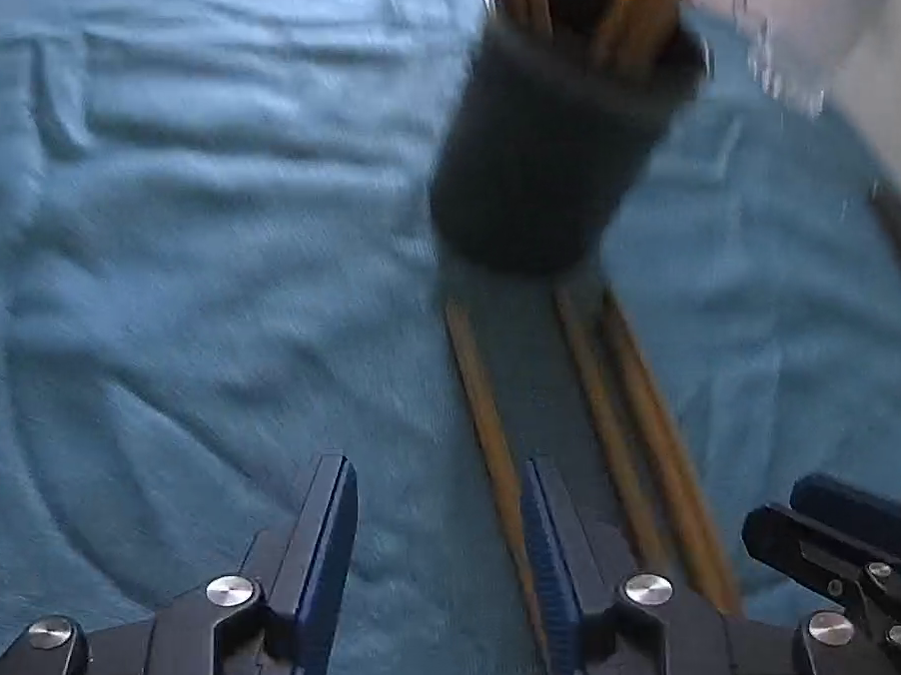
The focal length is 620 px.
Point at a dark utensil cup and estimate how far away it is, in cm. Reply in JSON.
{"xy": [546, 143], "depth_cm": 18.8}
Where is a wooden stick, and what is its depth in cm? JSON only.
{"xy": [469, 363], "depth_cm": 20.7}
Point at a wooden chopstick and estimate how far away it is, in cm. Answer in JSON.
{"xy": [641, 16], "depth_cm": 20.0}
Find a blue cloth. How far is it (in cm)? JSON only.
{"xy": [120, 265], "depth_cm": 20.0}
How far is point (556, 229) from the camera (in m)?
0.218
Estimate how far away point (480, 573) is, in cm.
16.9
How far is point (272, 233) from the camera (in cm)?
22.4
